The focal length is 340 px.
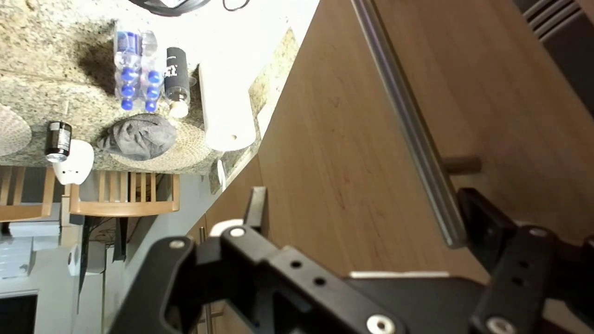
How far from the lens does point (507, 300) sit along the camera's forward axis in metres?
0.077

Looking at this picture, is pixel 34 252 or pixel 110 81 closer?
pixel 110 81

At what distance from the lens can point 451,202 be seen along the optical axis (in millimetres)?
148

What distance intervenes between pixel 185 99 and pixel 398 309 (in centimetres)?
102.8

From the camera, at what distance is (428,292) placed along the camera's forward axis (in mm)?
91

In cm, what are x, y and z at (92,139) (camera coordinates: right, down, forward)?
(-73.2, -10.0, 120.3)

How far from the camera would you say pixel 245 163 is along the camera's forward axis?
1322 mm

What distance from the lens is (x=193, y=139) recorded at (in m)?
1.333

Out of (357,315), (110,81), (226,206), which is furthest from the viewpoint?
(110,81)

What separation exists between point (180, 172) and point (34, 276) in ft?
10.853

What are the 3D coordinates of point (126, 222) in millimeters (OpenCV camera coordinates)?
(-1462, 467, 2881)

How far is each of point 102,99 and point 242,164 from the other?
521 mm

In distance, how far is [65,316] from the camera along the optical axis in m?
3.361

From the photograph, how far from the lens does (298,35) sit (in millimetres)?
933

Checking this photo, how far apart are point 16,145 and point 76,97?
1.060 feet

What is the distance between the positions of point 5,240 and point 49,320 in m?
0.973

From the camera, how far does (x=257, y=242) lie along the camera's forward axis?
110 mm

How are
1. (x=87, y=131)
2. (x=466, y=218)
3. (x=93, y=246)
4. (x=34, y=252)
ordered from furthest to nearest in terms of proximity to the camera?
(x=34, y=252) > (x=93, y=246) > (x=87, y=131) > (x=466, y=218)

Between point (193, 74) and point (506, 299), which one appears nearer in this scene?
point (506, 299)

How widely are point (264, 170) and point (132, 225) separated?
3021 mm

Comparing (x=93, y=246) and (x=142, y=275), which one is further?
(x=93, y=246)

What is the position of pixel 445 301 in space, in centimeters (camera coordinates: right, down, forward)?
(3.8, 3.5, 8.8)

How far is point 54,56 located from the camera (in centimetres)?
100.2
